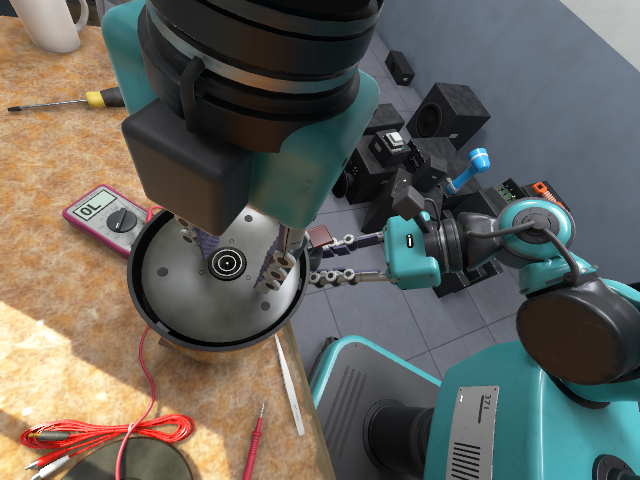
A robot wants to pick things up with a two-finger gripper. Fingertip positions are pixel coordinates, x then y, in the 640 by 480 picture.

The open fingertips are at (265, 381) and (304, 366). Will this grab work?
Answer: Yes

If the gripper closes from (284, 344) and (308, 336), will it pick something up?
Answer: No

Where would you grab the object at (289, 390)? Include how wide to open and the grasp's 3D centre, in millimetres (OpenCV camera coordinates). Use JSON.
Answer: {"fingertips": [[276, 385], [299, 376]], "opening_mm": 34, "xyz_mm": [-46, 200, 403]}

